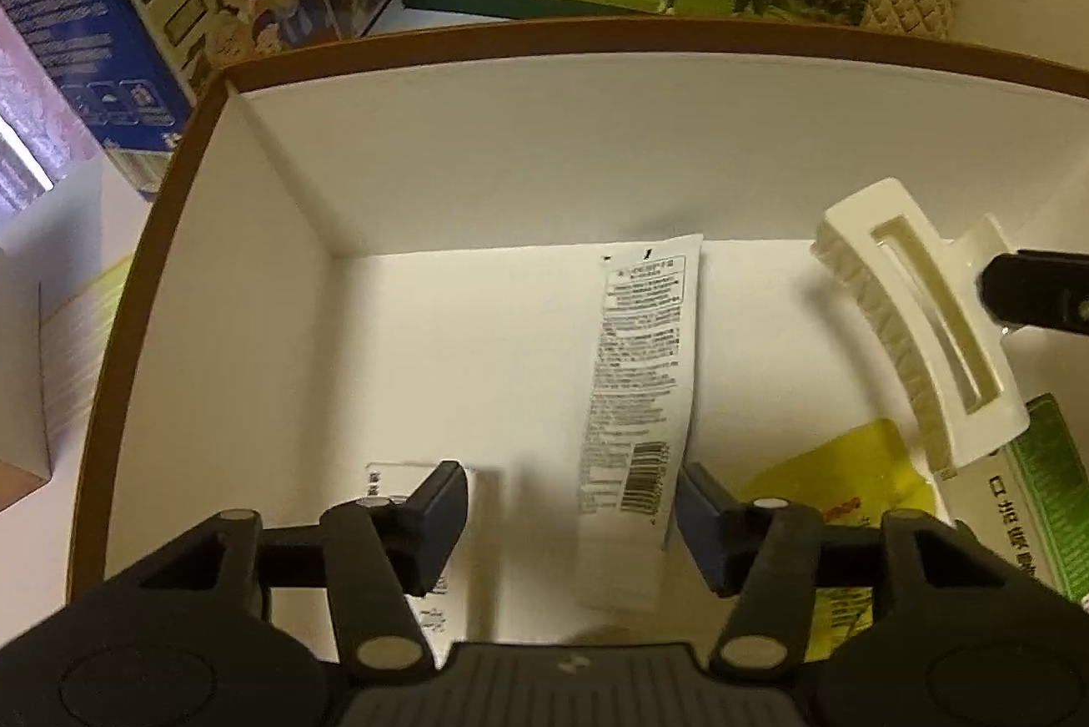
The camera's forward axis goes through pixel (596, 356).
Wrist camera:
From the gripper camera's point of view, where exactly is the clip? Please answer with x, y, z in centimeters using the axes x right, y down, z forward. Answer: (9.5, 0.1, 15.4)
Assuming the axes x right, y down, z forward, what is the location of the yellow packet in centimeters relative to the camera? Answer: (9.3, 5.7, 19.8)
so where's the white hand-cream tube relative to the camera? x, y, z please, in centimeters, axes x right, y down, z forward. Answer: (2.5, 3.3, 23.0)
